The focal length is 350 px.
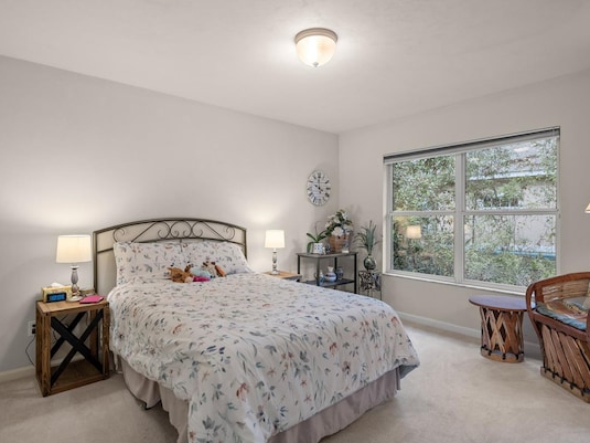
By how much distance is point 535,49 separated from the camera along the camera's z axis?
278 cm

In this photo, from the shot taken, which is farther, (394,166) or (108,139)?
(394,166)

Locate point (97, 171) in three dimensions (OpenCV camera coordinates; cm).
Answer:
(-186, -47, 324)

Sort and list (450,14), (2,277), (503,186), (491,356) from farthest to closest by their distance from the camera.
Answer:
1. (503,186)
2. (491,356)
3. (2,277)
4. (450,14)

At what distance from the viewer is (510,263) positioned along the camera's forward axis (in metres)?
3.80

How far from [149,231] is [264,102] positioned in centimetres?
189

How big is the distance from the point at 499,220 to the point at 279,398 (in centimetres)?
329

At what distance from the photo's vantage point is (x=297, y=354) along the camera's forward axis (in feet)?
6.12

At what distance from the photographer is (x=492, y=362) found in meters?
3.18

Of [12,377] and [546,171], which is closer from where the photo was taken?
[12,377]

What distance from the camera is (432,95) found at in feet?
12.4

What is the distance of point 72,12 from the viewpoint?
2226 millimetres

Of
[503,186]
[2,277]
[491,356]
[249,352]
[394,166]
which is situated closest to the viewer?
[249,352]

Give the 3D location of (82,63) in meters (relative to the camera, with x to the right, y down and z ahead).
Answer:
(-1.81, -1.34, 2.94)

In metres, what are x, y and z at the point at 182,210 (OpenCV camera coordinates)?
(-1.24, -0.12, 3.81)

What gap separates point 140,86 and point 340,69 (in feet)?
6.46

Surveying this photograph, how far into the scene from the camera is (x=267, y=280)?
11.0 feet

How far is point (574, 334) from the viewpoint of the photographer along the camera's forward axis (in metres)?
2.53

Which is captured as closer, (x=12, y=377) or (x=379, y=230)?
(x=12, y=377)

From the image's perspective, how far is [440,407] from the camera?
7.92ft

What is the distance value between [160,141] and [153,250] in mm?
1160

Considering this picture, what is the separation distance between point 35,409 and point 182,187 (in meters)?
2.28

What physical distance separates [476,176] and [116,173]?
3895 mm
